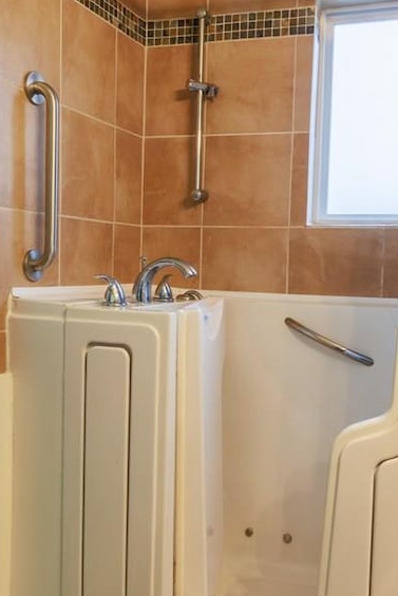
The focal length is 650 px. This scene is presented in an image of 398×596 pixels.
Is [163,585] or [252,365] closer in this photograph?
[163,585]

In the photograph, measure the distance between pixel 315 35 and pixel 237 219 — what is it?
2.16 ft

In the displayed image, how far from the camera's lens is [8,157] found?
1.74 m

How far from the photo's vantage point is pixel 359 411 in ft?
6.91

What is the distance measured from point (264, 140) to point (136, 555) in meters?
1.38

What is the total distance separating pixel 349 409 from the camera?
212 centimetres

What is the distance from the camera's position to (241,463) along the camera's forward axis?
225 cm

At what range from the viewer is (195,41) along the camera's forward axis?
2.31 meters

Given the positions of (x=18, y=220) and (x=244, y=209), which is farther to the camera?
(x=244, y=209)

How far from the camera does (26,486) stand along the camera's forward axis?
1744mm

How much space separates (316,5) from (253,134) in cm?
46

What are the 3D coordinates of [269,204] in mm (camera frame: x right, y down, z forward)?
(244, -321, 2223)

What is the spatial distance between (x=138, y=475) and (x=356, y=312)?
3.00 feet

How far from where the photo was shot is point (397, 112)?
2.19 metres

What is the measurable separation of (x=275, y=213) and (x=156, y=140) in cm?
53

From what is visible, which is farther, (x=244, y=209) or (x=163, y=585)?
(x=244, y=209)

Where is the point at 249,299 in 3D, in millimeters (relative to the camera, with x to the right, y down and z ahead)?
(175, 4, 2223)

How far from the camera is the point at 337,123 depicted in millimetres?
2272

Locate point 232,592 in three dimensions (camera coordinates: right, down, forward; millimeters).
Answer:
(107, 932, 2025)

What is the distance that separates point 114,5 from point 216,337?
1156 mm

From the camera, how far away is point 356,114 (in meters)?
2.25
